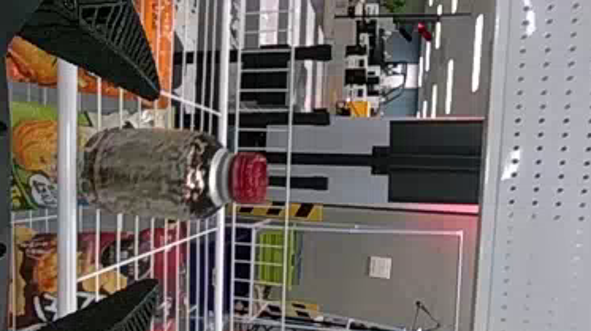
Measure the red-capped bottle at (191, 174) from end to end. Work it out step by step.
Actual size ≈ 13.1 cm
Edge pixels: (79, 171), (266, 176)
Size in pixels = sqrt((266 - 79)^2 + (176 - 171)^2) = 187 px
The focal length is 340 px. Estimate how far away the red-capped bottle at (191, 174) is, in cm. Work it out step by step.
Depth = focal length * actual size / size in pixels = 340 * 13.1 / 187 = 23.8 cm
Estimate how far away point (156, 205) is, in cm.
23.0
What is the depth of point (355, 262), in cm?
207.3
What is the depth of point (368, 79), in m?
8.509
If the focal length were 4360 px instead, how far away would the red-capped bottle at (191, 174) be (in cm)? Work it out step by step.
Depth = focal length * actual size / size in pixels = 4360 * 13.1 / 187 = 305.4 cm
